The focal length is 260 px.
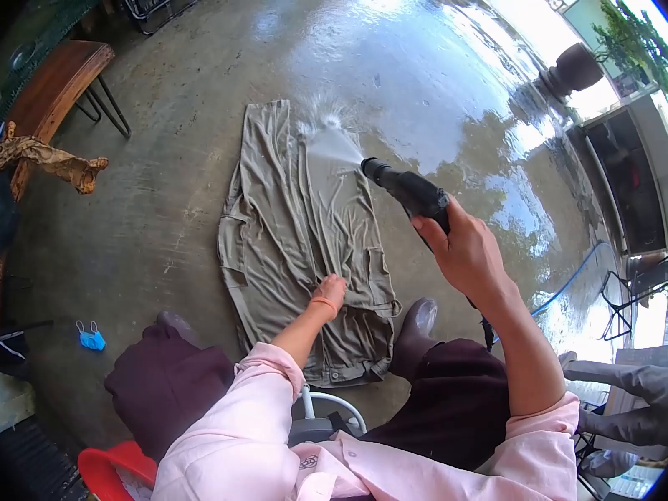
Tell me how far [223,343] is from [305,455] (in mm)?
489

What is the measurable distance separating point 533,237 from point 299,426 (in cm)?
110.6

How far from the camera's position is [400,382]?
702 millimetres

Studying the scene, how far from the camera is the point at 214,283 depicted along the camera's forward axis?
2.034 feet

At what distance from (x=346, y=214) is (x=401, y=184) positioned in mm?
452

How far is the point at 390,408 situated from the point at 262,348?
544 mm

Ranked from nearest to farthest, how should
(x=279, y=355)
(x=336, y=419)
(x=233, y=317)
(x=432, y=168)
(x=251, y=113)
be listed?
(x=279, y=355), (x=336, y=419), (x=233, y=317), (x=251, y=113), (x=432, y=168)

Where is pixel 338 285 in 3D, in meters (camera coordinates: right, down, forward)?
(0.010, 0.081, 0.595)

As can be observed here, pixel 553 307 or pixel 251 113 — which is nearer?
pixel 251 113

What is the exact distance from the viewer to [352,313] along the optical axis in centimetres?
67.6

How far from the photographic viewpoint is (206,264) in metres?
0.619

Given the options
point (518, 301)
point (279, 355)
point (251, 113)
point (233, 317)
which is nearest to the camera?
point (518, 301)

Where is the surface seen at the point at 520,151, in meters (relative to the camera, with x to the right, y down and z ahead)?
(0.915, -0.483, 0.951)

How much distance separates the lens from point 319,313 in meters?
0.509

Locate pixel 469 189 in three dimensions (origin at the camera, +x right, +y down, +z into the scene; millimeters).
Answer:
(482, -215, 809)

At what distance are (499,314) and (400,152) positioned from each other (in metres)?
0.679

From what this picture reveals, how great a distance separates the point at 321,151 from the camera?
2.364 ft

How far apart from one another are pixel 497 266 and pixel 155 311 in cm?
79.0

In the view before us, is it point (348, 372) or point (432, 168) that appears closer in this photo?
point (348, 372)

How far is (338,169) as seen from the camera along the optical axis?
72.9 cm

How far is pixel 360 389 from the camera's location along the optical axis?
2.187 feet

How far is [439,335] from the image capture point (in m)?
0.733

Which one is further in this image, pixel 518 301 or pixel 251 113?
pixel 251 113
